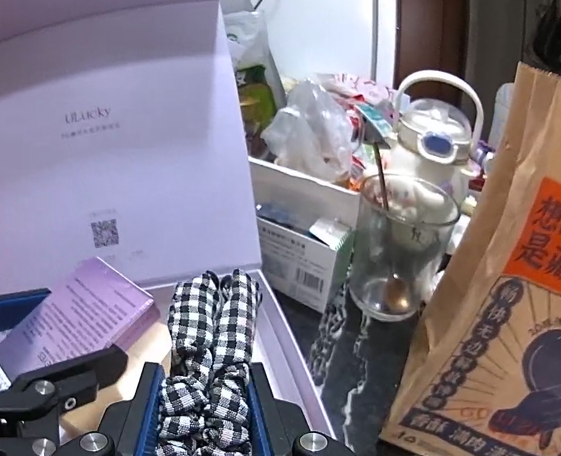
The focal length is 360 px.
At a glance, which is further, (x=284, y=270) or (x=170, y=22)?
(x=284, y=270)

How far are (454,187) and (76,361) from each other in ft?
1.134

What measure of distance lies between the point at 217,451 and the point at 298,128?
311 millimetres

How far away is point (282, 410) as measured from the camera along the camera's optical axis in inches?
3.41

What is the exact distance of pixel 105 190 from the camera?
9.24 inches

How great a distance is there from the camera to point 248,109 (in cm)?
45.1

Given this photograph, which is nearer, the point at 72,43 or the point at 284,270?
the point at 72,43

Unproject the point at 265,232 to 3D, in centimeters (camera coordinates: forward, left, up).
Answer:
(31.5, 1.3, -0.4)

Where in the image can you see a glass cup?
(399, 252)

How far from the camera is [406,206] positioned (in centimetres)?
33.2

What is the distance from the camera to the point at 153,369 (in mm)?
100

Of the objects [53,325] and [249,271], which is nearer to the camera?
[53,325]

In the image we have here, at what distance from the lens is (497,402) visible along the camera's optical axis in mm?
160

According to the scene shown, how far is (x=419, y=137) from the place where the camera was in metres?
0.327

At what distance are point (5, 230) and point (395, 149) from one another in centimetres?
37.0

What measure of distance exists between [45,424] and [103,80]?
23.4cm

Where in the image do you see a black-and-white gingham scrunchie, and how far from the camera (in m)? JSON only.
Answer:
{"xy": [205, 405], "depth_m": 0.091}

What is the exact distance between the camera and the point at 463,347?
0.518ft

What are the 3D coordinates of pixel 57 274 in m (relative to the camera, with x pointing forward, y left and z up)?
(0.227, 0.162, -0.031)
